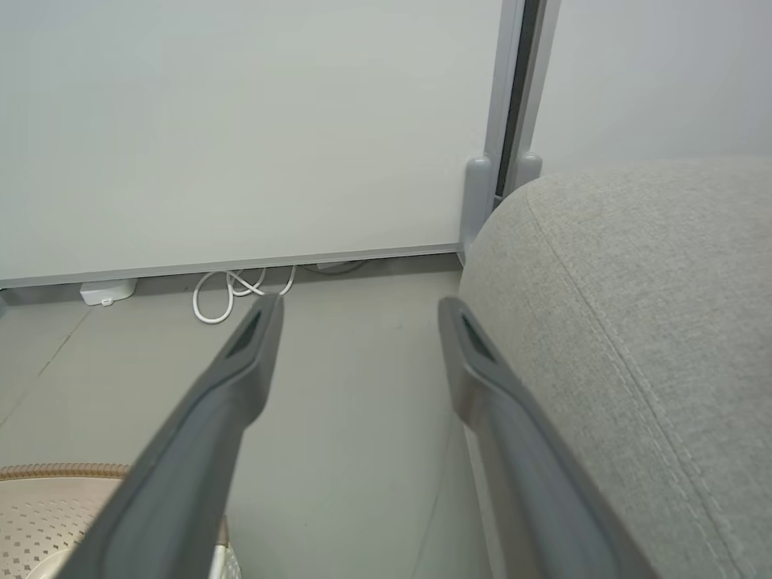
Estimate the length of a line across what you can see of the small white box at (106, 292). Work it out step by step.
Real span ≈ 9.7 cm
Opposite edges: (81, 295), (133, 290)
Span in the image = √((133 - 81)² + (295 - 290)²) = 52 px
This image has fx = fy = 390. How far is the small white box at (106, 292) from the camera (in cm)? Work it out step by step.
Distance = focal length × real span / span in the image = 390 × 9.7 / 52 = 72.7 cm
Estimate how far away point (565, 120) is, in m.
0.587
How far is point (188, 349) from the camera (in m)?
0.668
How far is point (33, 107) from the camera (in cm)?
53.8
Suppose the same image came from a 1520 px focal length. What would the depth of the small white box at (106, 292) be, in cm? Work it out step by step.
Distance = focal length × real span / span in the image = 1520 × 9.7 / 52 = 283.5 cm
